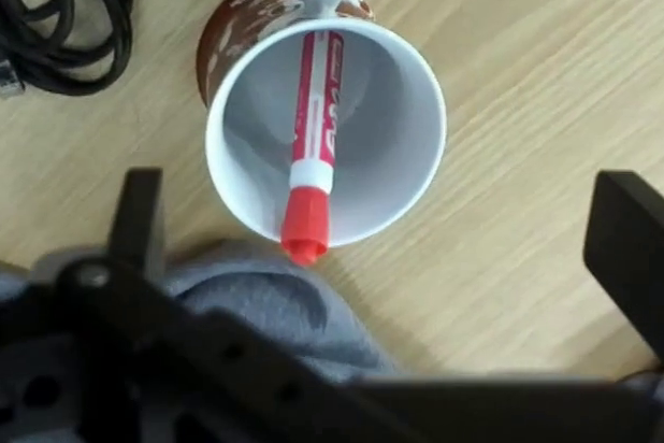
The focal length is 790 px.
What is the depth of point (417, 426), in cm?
8.7
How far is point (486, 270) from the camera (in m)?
0.433
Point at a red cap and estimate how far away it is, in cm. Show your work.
Location: (307, 205)
Edges: (301, 265), (311, 187)
Size in pixels = sqrt((311 - 301)^2 + (265 - 187)^2) = 79 px
Physical size: about 3.0 cm
Distance = focal length * physical size / size in pixels = 790 * 3.0 / 79 = 30.0 cm
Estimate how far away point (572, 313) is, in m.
0.448
